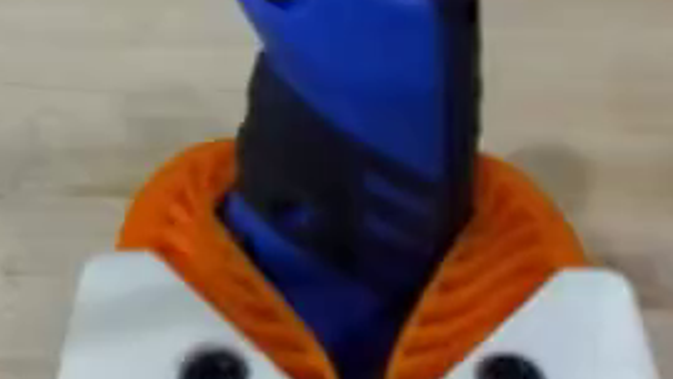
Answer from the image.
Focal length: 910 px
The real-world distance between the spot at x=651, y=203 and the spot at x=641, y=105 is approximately 5.9 centimetres.
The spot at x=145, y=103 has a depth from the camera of 56.7 centimetres.
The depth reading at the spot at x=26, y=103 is 57.2 centimetres.
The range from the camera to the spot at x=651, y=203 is 53.7 centimetres.
